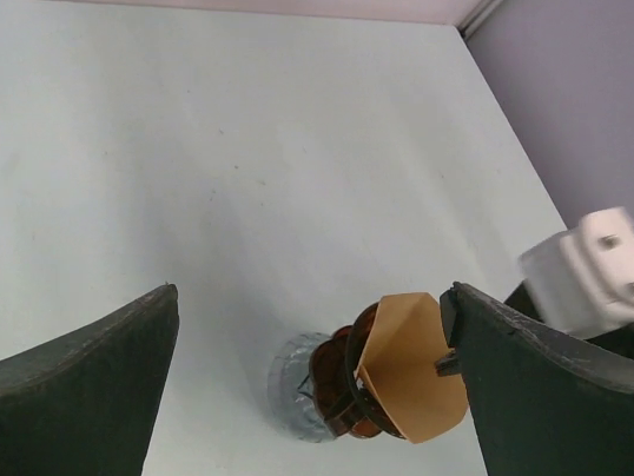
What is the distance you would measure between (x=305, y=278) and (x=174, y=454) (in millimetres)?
228

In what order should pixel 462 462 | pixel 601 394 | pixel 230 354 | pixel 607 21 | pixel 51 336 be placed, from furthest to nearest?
1. pixel 607 21
2. pixel 462 462
3. pixel 230 354
4. pixel 51 336
5. pixel 601 394

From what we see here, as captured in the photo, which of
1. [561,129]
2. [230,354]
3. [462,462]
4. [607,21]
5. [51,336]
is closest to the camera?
[51,336]

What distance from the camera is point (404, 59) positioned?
804 mm

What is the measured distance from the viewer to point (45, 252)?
0.426 m

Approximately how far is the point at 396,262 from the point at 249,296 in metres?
0.215

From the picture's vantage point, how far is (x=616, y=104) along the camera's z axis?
78.2 centimetres

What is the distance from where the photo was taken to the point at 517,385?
9.9 cm

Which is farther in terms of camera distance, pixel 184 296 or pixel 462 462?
pixel 462 462

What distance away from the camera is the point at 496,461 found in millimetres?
111

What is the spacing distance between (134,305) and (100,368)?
0.028 meters

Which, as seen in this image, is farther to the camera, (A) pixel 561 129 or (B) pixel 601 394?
(A) pixel 561 129

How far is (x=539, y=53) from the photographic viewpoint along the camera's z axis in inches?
34.33

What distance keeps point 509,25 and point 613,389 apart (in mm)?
1007

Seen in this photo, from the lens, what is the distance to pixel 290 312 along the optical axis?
51.6 cm

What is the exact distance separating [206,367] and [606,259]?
37.2 centimetres

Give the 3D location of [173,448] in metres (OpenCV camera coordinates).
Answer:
(-0.129, 0.189, 0.411)

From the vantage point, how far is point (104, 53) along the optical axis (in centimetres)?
53.6

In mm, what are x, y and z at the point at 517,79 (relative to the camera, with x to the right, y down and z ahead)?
(402, -317, 914)

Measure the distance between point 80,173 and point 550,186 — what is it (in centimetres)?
82.7

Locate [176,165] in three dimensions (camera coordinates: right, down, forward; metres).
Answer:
(-0.160, -0.082, 0.522)

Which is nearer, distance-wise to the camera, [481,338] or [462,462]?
[481,338]

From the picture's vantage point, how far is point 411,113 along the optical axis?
753 mm
